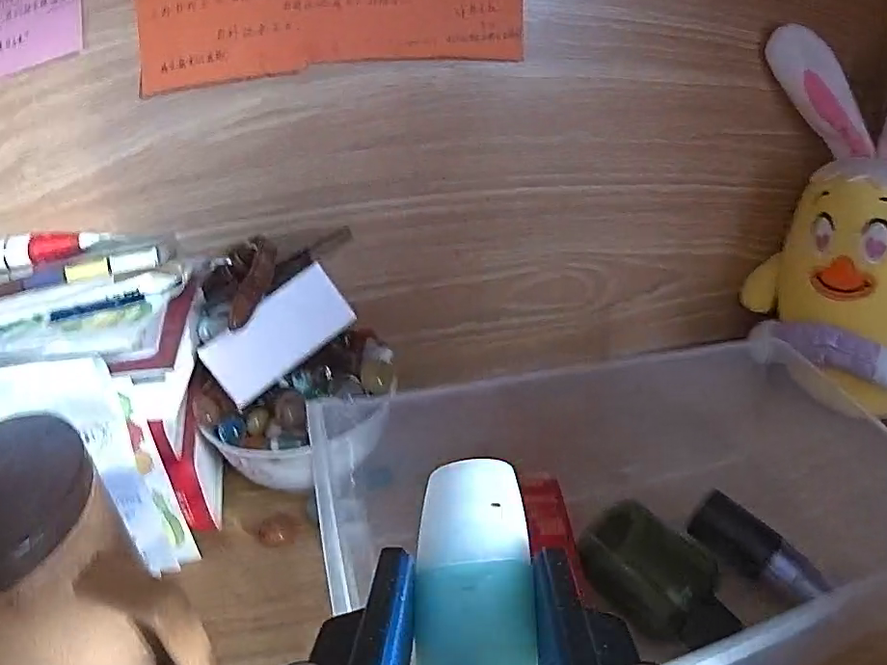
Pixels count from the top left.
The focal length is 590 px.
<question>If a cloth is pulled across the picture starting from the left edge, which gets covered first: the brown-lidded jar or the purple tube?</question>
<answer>the brown-lidded jar</answer>
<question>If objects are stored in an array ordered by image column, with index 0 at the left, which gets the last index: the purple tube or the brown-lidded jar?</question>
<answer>the purple tube</answer>
